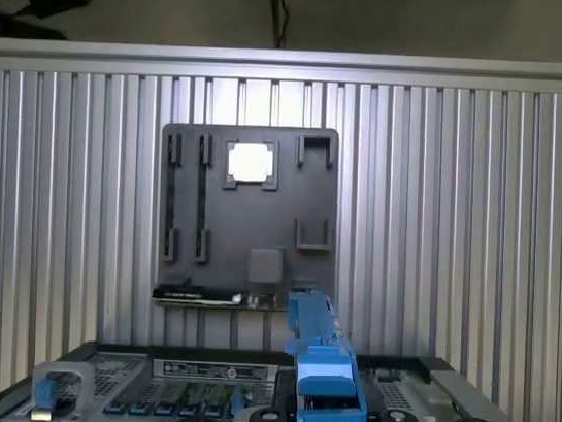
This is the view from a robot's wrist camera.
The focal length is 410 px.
Question: What's the distance to the spot at pixel 318,110 from the camera position, in cm?
Answer: Approximately 48.5 centimetres.

Question: How far away from the viewer does the spot at pixel 399,300 sit, in cm?
Answer: Approximately 47.7 centimetres.

Question: Give the 3D distance separating the spot at pixel 103,354 and the spot at pixel 434,143. Give it in cm.
Answer: Approximately 45.5 centimetres.

Question: How far is the spot at pixel 556,283 from me, looking through this camera, in cm?
Answer: Approximately 47.4 centimetres.

Question: Give me the range from the camera to the spot at pixel 103,354. Give it in cm.
Answer: Approximately 45.6 centimetres.

Question: What's the straight distance from the spot at pixel 399,300 over to the spot at pixel 556,283, in cm?
Answer: Approximately 19.2 centimetres.

Question: Which one's nearer, the spot at pixel 340,421 or the spot at pixel 333,118?
Answer: The spot at pixel 340,421.

